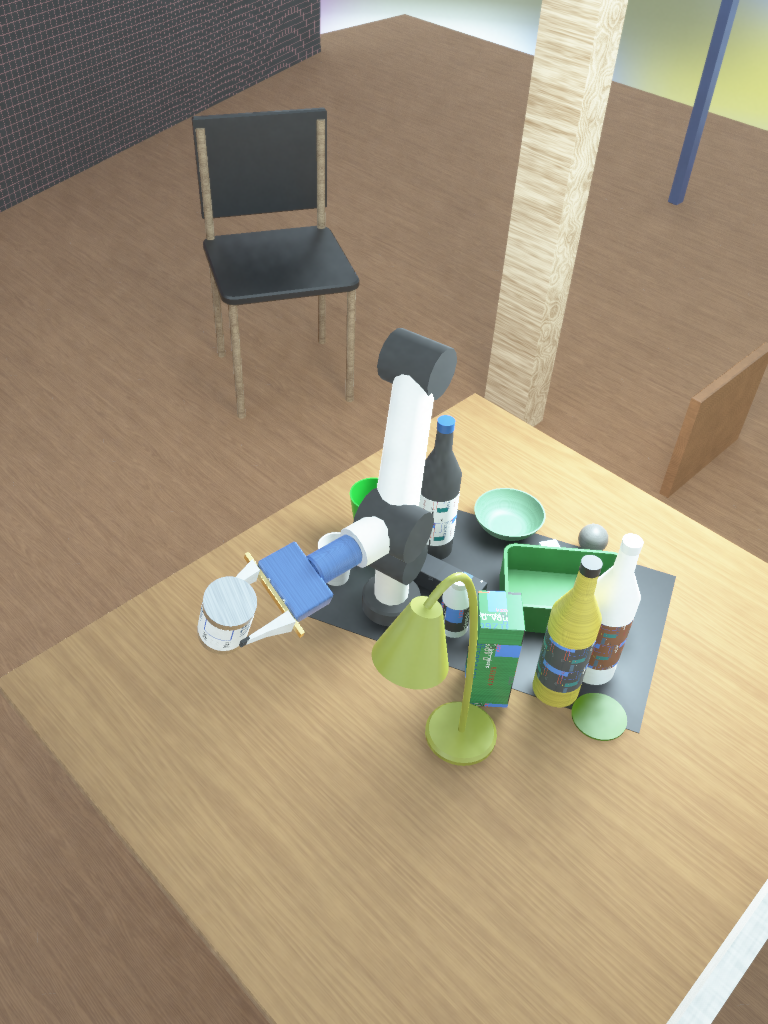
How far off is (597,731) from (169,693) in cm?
68.6

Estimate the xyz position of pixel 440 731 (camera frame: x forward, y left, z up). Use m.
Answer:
(1.393, -0.088, -0.341)

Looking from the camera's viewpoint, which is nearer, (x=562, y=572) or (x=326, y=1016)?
(x=326, y=1016)

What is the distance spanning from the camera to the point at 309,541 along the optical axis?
1709 mm

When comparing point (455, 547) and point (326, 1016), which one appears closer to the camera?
point (326, 1016)

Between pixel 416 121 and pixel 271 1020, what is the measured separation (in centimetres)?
491.5

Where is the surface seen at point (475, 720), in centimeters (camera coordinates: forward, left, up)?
(141.1, -14.4, -32.8)

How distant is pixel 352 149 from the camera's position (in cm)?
476.4

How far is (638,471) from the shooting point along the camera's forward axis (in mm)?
2916

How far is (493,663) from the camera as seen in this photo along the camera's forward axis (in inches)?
54.02

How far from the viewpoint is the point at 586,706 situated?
1.454 metres

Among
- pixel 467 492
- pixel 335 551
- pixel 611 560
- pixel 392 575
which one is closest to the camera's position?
pixel 335 551

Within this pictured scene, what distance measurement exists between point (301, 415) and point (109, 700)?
1.752 m

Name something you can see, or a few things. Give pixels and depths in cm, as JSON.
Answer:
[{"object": "ball", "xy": [593, 537], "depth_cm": 167.6}, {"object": "coaster", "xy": [599, 716], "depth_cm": 144.1}]

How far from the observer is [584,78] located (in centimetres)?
225.1

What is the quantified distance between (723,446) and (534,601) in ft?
5.420

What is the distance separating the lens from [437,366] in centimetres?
123.2

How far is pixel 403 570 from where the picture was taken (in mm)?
1459
